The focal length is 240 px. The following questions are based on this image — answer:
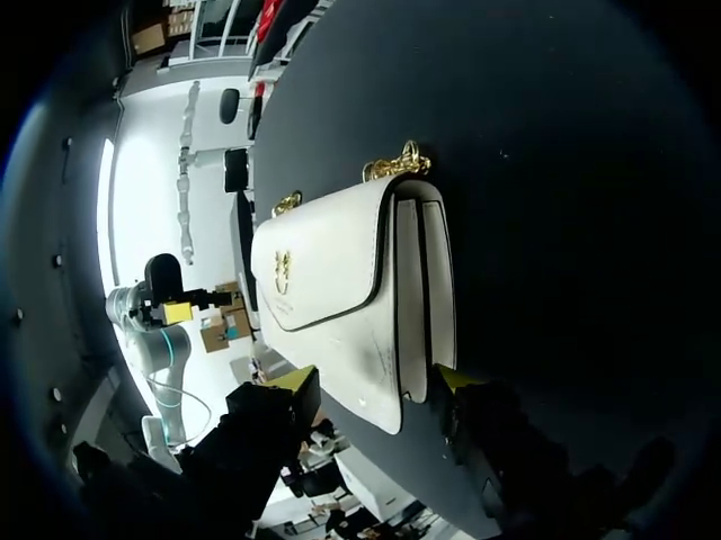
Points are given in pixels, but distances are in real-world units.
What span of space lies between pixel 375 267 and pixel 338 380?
7.8 cm

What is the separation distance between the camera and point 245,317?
227.5 centimetres

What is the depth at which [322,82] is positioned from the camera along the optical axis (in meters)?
0.203

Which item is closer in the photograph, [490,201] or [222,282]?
[490,201]

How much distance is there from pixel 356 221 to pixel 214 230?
9.408ft

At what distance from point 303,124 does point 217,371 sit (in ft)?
10.160

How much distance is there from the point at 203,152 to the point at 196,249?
1177 millimetres

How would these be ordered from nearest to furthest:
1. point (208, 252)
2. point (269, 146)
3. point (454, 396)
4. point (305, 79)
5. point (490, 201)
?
point (454, 396), point (490, 201), point (305, 79), point (269, 146), point (208, 252)

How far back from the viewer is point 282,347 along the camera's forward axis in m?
0.191

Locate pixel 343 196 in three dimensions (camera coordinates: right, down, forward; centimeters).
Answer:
(-1.6, -4.3, 11.8)

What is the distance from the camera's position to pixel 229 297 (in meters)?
0.312

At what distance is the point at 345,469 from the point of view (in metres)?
1.077

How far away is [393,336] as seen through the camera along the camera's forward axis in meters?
0.101

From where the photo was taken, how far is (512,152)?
85mm

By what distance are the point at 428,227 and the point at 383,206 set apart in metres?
0.034

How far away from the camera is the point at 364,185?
111mm

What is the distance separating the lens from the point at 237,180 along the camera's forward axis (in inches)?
52.89

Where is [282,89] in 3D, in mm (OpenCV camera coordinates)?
(-174, -361, 320)

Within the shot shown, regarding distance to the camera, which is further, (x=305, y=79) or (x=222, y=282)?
(x=222, y=282)

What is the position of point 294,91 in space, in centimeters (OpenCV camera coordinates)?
(-12.4, -29.5, 27.3)

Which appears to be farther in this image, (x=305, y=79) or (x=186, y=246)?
(x=186, y=246)

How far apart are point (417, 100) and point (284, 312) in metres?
0.172

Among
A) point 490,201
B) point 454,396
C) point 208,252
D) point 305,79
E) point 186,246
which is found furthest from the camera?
point 208,252
